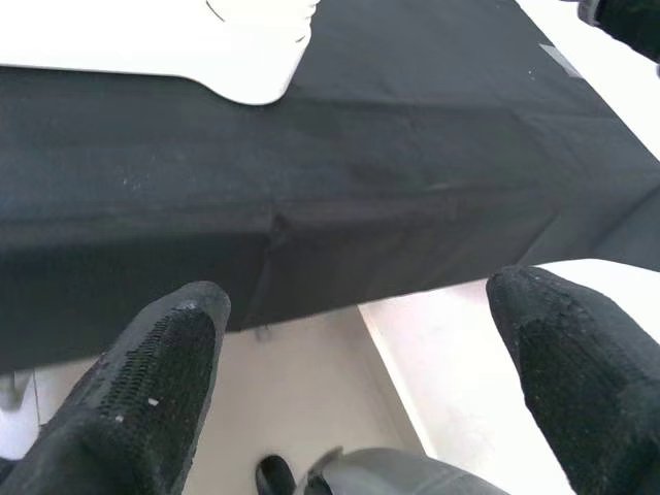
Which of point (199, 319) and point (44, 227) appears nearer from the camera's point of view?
point (199, 319)

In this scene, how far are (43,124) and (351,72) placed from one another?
0.21m

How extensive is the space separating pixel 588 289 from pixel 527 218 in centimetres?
30.5

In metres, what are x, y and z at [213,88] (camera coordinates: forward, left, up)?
(0.239, 0.066, 0.089)

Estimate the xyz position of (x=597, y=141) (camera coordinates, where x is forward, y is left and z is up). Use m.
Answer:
(0.432, -0.277, 0.107)

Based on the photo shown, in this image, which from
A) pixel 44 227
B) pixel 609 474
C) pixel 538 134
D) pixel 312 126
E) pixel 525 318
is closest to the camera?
pixel 609 474

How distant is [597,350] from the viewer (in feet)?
0.21

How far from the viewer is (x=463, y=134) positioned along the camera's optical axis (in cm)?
33.5

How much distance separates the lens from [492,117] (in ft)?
1.21

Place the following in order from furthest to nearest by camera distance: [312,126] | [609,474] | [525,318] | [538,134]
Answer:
[538,134]
[312,126]
[525,318]
[609,474]

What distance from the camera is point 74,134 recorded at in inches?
7.83

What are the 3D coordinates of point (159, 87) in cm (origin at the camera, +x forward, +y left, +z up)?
(23.2, 9.4, 8.7)

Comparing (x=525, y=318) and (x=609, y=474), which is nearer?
(x=609, y=474)

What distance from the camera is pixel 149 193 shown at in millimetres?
202

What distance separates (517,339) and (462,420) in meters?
0.78

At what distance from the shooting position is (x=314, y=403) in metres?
0.89

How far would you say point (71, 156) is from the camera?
0.634 ft

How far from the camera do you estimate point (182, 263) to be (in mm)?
223

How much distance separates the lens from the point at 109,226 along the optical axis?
19.3cm

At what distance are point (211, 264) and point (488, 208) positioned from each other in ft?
0.69

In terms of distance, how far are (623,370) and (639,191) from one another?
472 millimetres

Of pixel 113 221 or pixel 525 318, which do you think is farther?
pixel 113 221

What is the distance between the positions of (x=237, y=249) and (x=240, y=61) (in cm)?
10.2
